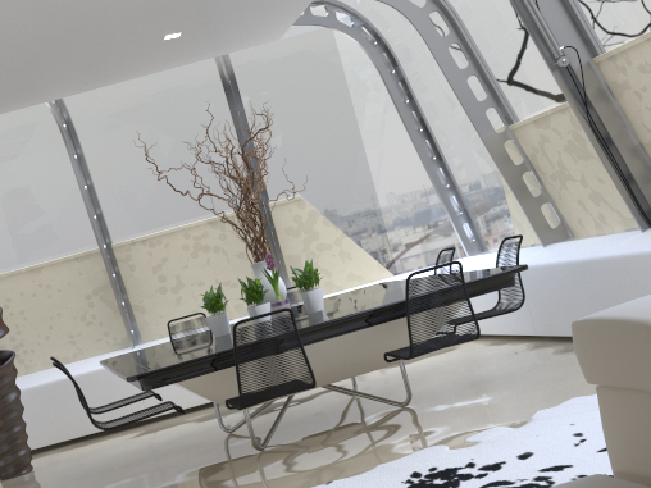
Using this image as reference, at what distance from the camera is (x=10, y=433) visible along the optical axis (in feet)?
30.5

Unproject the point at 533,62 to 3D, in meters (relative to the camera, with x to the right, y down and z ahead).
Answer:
(1.53, -1.33, 8.37)

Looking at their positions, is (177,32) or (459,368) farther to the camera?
(459,368)

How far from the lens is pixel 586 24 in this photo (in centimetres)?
751

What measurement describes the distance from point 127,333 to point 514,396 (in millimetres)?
4919

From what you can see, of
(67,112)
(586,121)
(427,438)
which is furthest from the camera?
(67,112)

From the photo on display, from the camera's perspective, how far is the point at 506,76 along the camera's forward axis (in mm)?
8842

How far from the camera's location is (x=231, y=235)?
10.8m

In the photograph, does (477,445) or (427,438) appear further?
(427,438)

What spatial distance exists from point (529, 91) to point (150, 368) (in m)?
3.83

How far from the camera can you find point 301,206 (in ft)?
35.5

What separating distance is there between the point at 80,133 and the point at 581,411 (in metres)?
6.18

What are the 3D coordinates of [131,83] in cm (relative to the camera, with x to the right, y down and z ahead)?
(-176, -145, 1031)

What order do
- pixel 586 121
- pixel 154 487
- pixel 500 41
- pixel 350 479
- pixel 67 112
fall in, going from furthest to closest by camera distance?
pixel 67 112 → pixel 500 41 → pixel 586 121 → pixel 154 487 → pixel 350 479

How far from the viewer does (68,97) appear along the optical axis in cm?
1027

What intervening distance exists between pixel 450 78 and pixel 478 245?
8.13ft

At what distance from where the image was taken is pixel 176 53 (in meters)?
8.70

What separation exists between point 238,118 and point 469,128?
2079mm

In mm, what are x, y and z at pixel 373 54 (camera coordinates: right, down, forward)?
(435, -1717, 10333)

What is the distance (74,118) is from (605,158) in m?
5.06

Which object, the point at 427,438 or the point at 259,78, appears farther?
the point at 259,78

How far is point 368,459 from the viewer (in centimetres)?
615

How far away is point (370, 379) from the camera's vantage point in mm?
9533
